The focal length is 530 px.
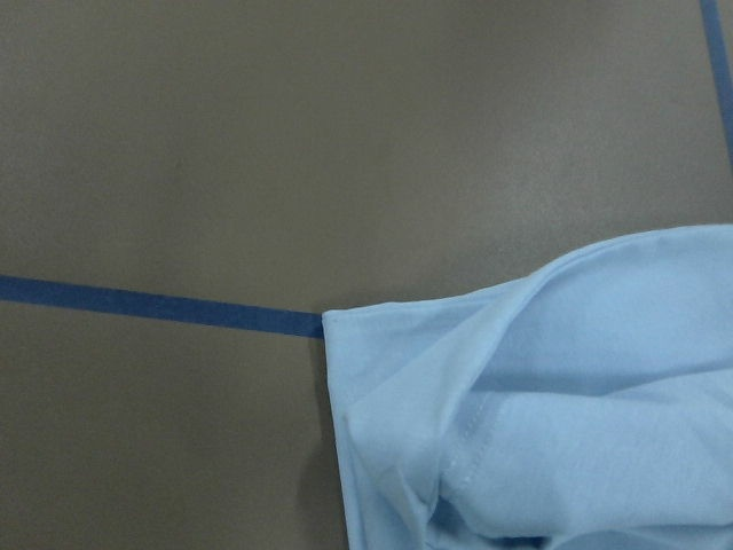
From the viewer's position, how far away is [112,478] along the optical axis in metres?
0.188

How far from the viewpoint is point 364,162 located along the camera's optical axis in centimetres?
24.1

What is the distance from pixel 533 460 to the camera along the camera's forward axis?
0.177 m

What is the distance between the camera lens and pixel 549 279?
0.210 meters

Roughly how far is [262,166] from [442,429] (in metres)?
0.137

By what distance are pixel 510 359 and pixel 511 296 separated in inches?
0.95

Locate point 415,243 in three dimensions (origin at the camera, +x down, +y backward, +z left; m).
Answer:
(-0.015, -0.229, -0.021)

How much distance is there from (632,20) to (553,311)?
184 millimetres

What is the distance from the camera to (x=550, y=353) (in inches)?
8.10

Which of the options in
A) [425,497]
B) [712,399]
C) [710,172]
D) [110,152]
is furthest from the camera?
[710,172]

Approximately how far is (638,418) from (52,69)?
28.7 cm

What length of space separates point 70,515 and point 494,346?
16.0 centimetres

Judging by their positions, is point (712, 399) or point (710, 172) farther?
point (710, 172)

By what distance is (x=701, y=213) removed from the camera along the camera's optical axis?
0.807 ft

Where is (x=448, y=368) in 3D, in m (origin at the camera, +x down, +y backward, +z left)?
(0.032, -0.191, -0.029)

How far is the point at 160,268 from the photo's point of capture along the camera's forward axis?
216 millimetres

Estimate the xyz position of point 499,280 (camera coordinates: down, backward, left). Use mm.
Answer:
(1, -225, -56)

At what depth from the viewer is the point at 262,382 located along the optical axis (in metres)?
0.203

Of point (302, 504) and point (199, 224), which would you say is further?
point (199, 224)

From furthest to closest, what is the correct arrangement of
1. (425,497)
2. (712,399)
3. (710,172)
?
(710,172) > (712,399) > (425,497)

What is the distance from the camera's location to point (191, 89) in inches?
9.78

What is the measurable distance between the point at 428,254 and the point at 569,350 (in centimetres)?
6.8

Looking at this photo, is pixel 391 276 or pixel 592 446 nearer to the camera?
pixel 592 446
